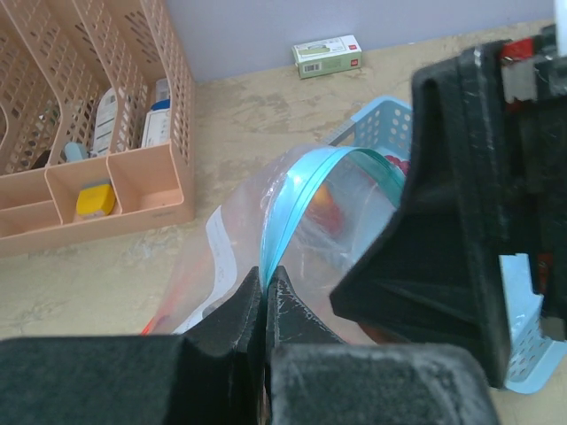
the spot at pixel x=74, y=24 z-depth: 0.534 m
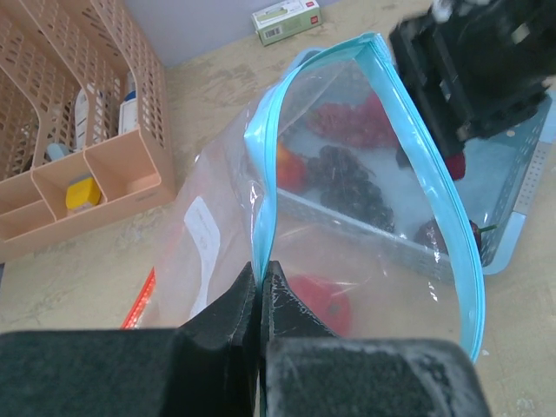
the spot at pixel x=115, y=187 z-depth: 0.485 m
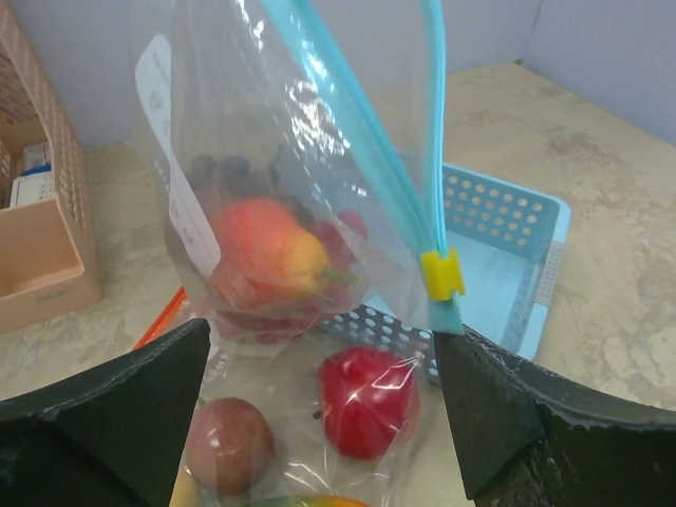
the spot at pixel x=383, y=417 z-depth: 0.271 m
